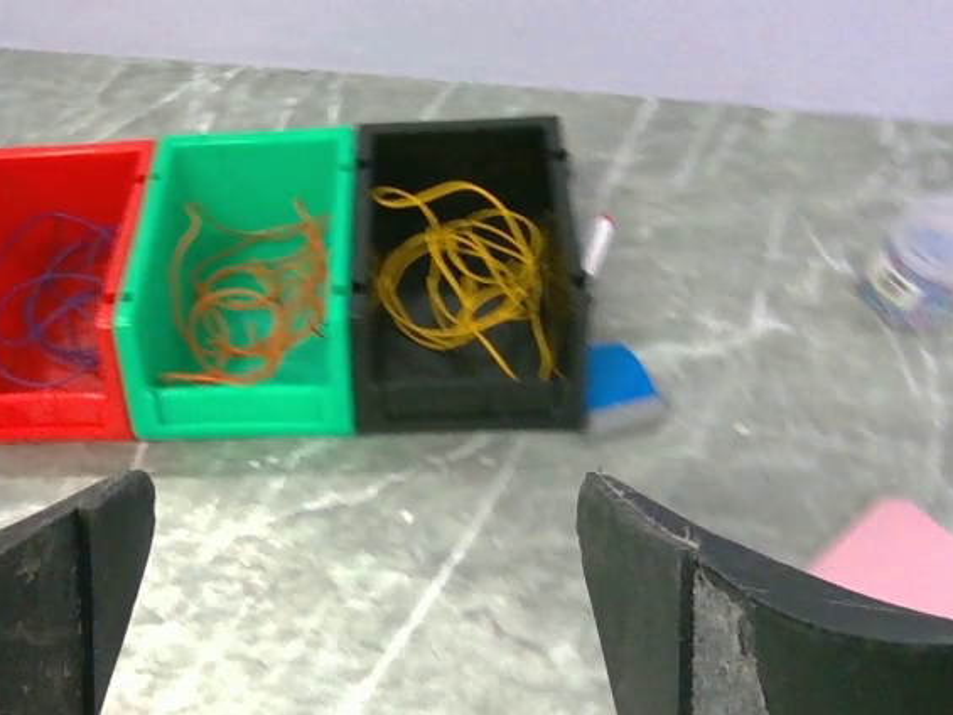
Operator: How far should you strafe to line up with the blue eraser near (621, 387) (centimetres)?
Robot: right by 13.1
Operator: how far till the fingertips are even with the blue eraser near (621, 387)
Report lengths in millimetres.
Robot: 183
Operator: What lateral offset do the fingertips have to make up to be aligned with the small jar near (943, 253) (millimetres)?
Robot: right by 306
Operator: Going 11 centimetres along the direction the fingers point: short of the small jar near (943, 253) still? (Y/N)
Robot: Y
